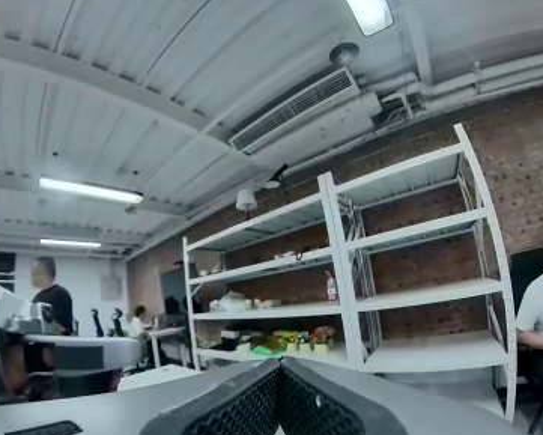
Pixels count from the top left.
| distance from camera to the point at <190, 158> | 9 feet. |
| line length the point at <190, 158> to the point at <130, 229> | 10 feet. |
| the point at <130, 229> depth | 16 feet. |
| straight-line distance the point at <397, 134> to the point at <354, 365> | 7 feet. |
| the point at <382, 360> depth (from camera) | 4 feet. |
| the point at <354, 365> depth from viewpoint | 4 feet. |
